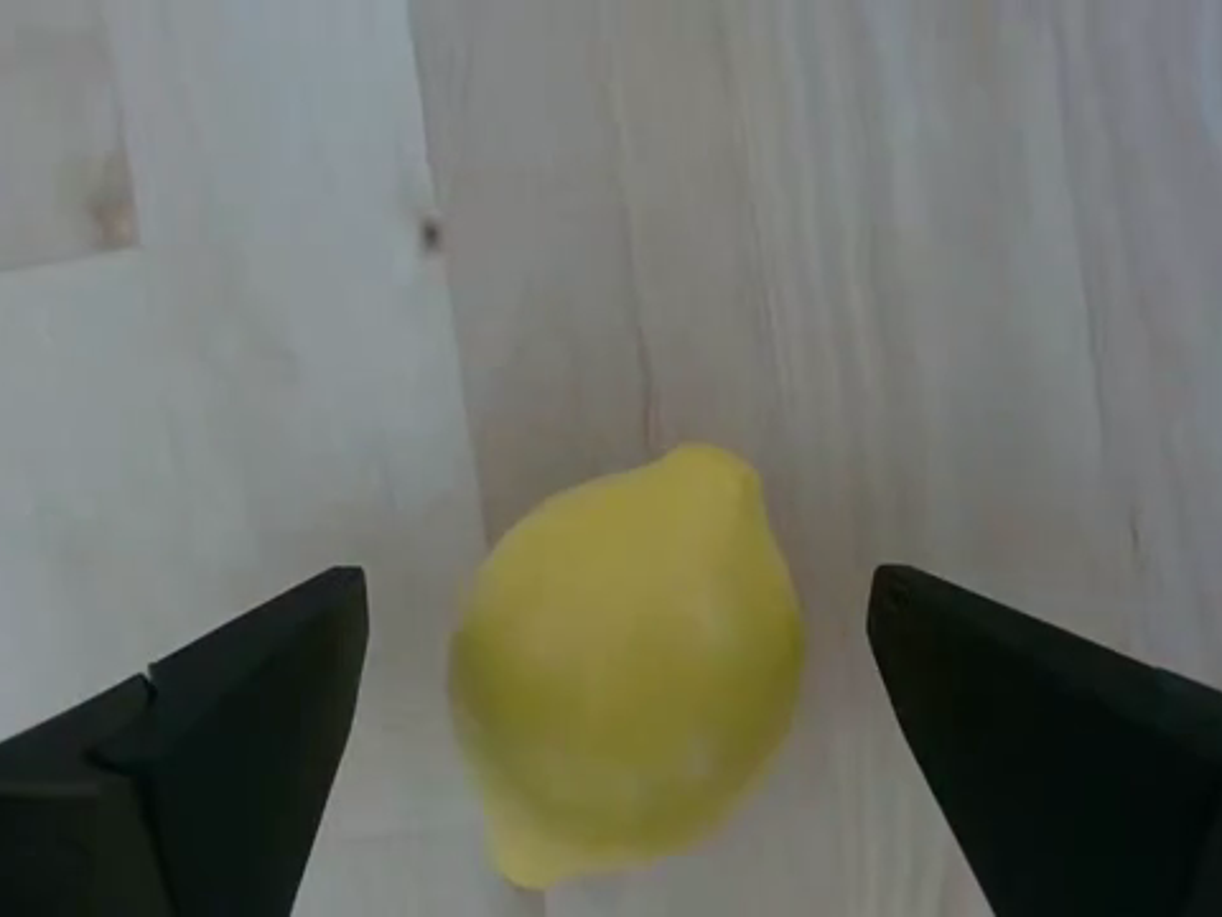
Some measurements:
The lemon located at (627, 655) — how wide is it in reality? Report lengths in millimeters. 42 mm
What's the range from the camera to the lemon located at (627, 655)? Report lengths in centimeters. 8.9 cm
